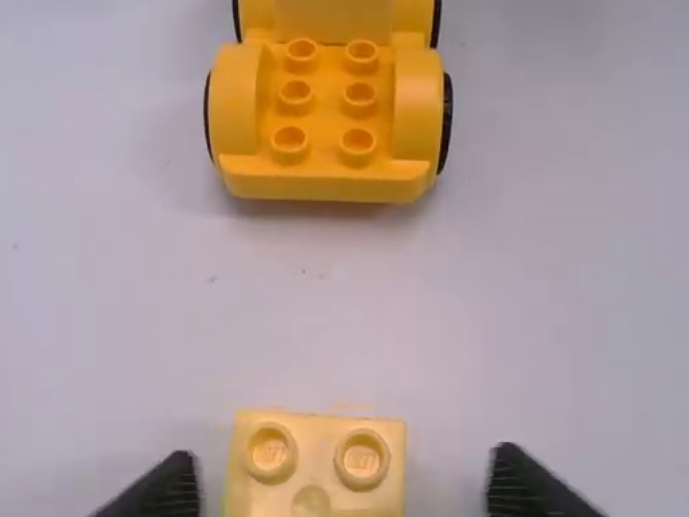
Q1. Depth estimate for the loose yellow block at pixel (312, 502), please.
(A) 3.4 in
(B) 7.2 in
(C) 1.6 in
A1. A

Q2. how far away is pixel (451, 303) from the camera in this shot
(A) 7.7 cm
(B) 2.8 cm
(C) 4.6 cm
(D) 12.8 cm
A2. D

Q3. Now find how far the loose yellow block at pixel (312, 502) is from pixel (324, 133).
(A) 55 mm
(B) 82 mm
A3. B

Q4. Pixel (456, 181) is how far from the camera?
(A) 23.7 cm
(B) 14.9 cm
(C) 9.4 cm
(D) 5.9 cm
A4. B

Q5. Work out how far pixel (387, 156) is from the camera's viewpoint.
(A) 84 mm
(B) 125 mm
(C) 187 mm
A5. B

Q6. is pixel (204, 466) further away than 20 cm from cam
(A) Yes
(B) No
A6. B

